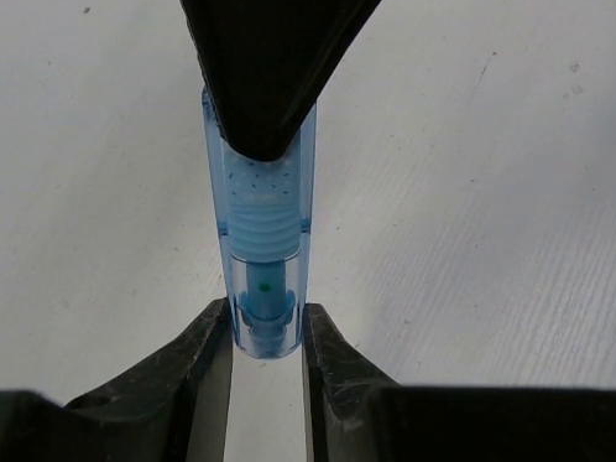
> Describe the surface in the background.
It is a plain, pale grey or off-white surface with small marks and scuffs.
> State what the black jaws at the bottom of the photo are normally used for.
They are normally used for gripping and holding objects.
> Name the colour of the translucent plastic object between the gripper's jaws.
Light blue
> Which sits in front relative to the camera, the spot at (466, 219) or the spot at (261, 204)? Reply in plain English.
The spot at (261, 204) is nearer the lens.
